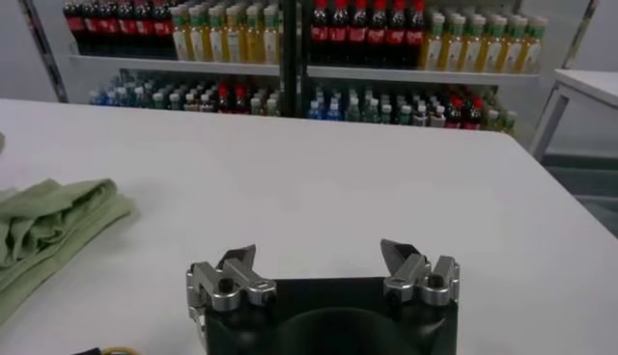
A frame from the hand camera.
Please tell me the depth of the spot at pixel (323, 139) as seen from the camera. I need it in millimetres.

557

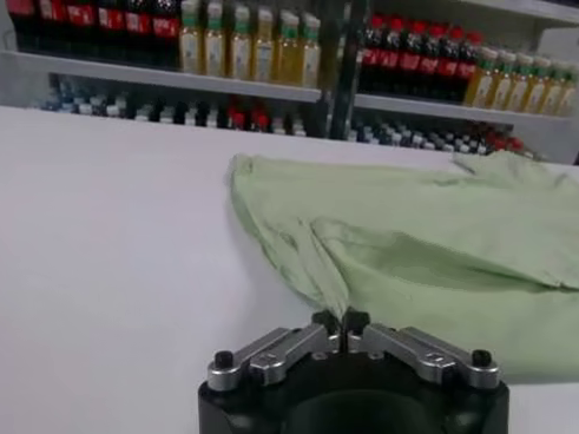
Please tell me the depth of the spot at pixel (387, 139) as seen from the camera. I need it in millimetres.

1385

